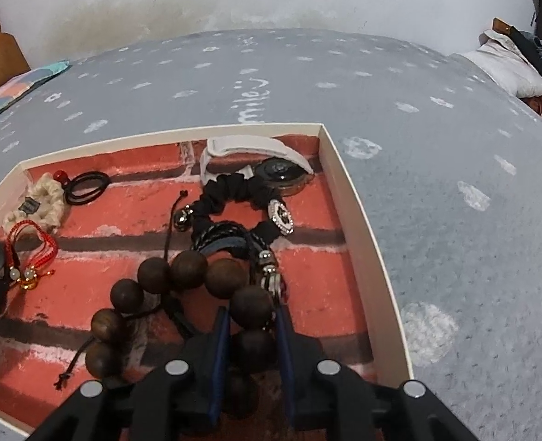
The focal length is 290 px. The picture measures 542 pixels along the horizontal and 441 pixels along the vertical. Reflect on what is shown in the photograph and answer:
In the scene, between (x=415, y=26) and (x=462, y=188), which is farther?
(x=415, y=26)

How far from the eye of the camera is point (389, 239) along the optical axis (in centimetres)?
17.8

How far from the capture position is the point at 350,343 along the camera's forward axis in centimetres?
12.8

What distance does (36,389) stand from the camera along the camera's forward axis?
0.095 metres

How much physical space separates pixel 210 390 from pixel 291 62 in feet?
2.014

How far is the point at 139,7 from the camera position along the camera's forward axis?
0.924m

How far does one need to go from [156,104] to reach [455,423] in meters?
0.458

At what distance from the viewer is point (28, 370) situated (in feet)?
0.335

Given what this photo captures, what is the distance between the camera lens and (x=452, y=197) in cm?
21.3

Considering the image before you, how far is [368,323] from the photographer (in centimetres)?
13.1

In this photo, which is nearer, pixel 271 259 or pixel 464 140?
pixel 271 259

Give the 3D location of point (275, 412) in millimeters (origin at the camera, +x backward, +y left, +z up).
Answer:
(-104, -3, -83)

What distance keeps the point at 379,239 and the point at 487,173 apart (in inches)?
7.74

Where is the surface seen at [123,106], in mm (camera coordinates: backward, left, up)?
(-393, 236, 190)

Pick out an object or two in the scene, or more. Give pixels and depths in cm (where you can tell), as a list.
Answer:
- wooden bead bracelet (176, 288)
- black scrunchie (237, 195): 19.1 cm

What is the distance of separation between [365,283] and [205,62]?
0.624m

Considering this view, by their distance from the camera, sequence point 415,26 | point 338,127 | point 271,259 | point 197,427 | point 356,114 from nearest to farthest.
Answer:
point 197,427 → point 271,259 → point 338,127 → point 356,114 → point 415,26

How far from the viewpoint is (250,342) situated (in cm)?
10.5
